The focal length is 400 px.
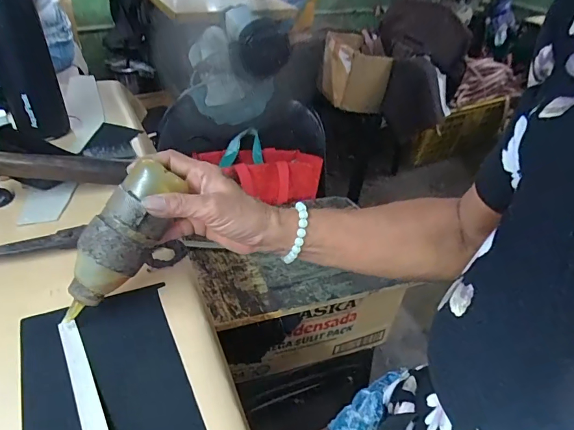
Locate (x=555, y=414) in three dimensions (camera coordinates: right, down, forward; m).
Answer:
(0.100, 0.076, 0.156)

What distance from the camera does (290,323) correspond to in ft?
1.77

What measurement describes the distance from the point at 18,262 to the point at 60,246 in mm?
40

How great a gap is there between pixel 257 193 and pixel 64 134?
355mm

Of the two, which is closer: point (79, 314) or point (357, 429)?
point (79, 314)

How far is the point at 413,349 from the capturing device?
1.31 meters

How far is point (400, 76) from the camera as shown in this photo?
1800mm

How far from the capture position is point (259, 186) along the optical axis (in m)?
0.78

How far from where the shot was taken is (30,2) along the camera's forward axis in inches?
18.73

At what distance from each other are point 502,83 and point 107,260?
2662 millimetres

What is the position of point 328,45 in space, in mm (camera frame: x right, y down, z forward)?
(172, -733, 1839)

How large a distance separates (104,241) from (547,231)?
0.27m

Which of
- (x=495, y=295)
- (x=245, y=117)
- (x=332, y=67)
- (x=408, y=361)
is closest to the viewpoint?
(x=495, y=295)

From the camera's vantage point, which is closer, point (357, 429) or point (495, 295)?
point (495, 295)

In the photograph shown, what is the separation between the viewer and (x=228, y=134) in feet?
2.71

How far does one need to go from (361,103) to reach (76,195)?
1.54 m

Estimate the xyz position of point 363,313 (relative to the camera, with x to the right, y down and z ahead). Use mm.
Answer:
(127, 169, 681)

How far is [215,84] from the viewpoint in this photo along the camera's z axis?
0.78 meters

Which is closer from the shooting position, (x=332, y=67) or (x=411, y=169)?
(x=332, y=67)

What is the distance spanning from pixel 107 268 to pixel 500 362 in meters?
0.26

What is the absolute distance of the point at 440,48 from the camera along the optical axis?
70.41 inches

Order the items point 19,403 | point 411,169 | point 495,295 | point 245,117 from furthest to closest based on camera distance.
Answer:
point 411,169 → point 245,117 → point 19,403 → point 495,295

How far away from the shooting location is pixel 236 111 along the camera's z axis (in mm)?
816
